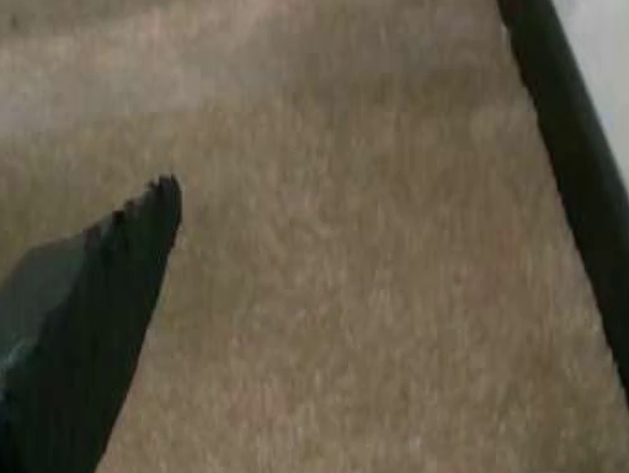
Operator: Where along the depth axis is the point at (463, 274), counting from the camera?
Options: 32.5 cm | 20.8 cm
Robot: 32.5 cm
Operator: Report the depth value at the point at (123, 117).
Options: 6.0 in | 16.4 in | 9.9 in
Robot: 16.4 in
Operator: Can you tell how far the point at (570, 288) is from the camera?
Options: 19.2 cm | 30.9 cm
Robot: 30.9 cm
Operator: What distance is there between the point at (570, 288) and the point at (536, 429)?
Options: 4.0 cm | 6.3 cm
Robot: 6.3 cm
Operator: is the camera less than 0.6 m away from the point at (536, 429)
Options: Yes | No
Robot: Yes
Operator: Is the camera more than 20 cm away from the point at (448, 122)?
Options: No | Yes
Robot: Yes
